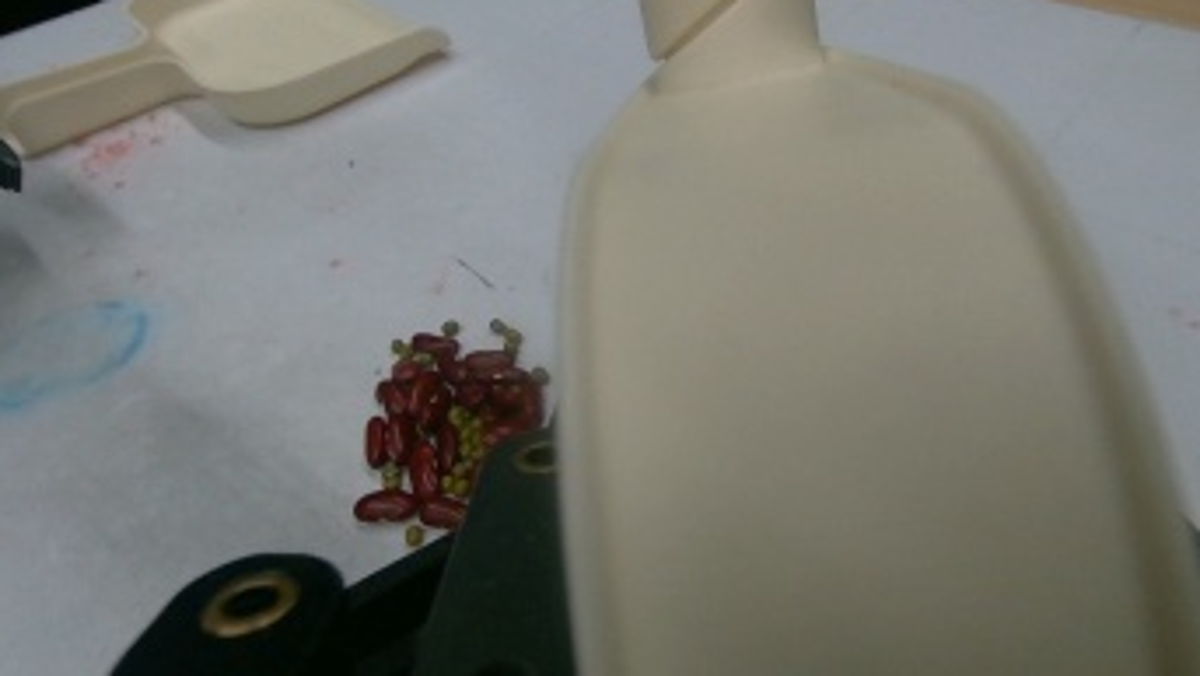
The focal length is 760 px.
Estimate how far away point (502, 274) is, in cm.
25.3
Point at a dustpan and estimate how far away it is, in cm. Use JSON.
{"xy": [267, 43], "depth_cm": 38.7}
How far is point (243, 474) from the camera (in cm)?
20.5
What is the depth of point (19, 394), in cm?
23.3
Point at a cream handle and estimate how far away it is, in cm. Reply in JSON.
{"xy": [40, 113], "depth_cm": 32.3}
